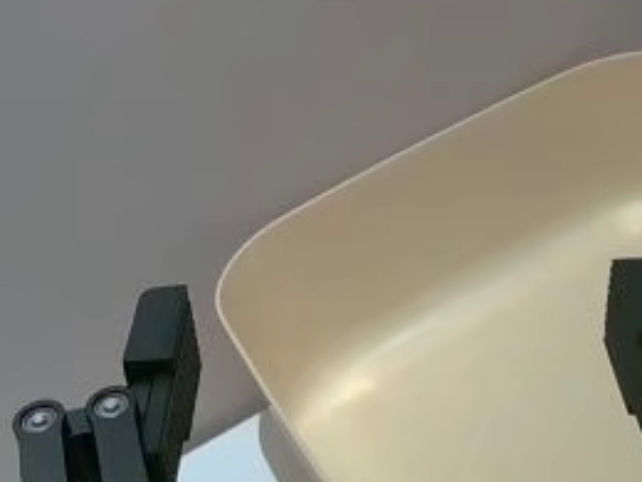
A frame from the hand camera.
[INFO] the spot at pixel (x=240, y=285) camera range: 37.9 cm
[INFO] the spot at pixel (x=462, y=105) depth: 43.6 cm
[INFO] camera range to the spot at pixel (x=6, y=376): 38.3 cm
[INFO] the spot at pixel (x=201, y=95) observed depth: 37.9 cm
